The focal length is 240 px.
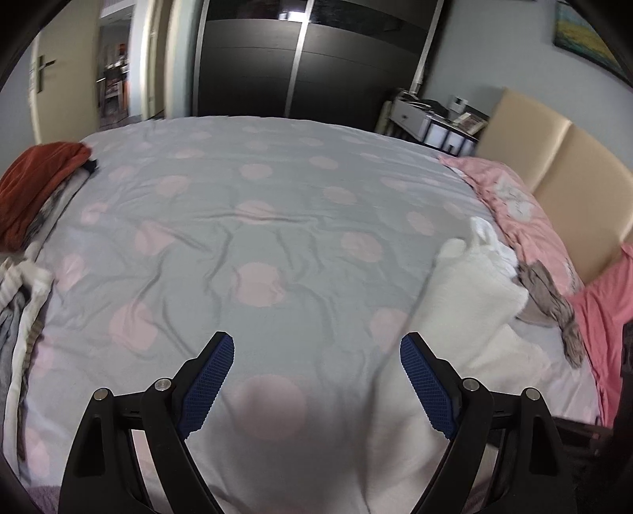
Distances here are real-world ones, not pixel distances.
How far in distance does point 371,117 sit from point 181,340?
1901 millimetres

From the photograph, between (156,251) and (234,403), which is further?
(156,251)

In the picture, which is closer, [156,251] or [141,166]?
[156,251]

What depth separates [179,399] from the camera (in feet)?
0.210

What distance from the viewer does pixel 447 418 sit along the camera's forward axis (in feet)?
0.207

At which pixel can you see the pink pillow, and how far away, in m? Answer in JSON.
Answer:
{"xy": [510, 206], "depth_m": 0.625}

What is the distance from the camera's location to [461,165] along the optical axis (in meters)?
0.791

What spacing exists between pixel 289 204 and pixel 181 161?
29.4cm

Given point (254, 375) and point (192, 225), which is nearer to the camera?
point (254, 375)

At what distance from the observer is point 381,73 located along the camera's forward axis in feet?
4.303

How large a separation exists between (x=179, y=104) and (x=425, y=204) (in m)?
1.744

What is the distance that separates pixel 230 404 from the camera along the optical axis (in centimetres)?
20.1

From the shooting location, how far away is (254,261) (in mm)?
321

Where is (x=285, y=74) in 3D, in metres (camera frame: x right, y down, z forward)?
(-0.211, -1.332, 1.288)

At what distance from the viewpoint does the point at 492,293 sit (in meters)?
0.299

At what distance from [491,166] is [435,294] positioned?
809 millimetres

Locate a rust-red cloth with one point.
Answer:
(35,185)

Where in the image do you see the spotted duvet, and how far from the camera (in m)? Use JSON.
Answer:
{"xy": [253, 221], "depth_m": 0.373}

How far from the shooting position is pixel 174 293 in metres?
0.261

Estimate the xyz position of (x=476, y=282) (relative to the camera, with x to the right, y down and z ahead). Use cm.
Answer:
(24.2, 2.3, 31.2)
